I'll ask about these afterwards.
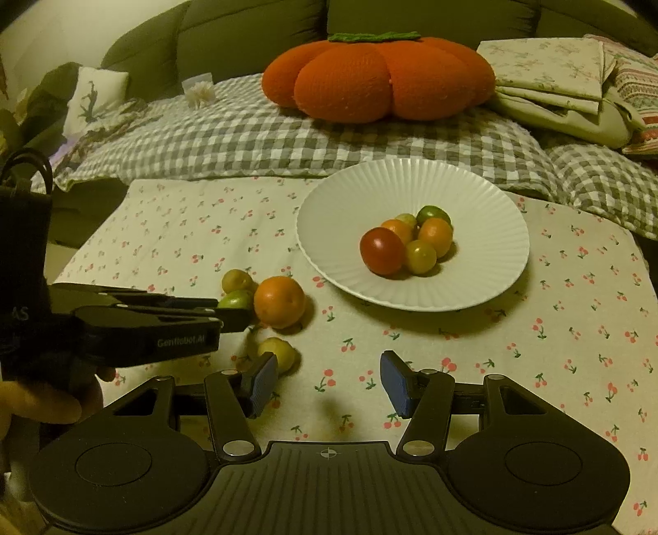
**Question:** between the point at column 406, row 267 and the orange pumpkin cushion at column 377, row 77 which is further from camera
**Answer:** the orange pumpkin cushion at column 377, row 77

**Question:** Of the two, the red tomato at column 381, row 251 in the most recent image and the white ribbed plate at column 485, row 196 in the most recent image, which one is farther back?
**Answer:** the white ribbed plate

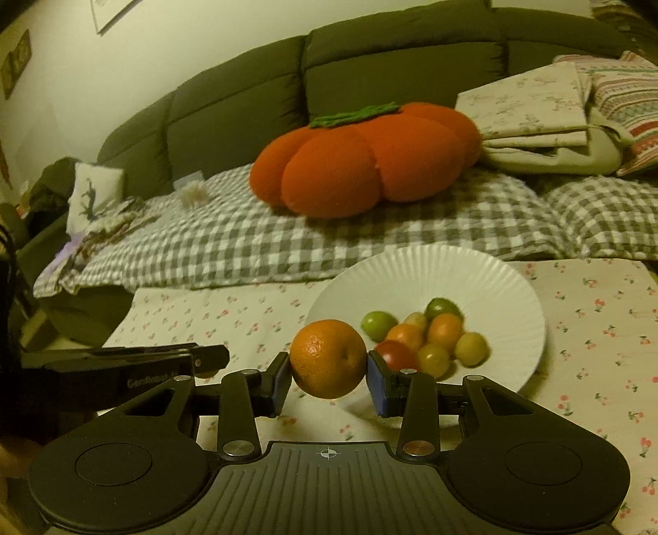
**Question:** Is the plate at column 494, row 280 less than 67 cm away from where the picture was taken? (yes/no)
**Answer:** yes

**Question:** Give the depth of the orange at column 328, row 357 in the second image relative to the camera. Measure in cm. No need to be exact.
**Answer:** 12 cm

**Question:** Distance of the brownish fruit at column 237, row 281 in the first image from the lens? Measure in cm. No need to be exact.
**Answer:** 26 cm

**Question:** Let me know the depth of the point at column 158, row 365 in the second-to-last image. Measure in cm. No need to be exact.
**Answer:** 23 cm

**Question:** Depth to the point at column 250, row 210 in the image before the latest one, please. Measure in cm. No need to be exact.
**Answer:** 35 cm

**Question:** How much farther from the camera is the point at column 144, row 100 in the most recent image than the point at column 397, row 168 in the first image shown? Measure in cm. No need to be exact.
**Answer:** 72 cm

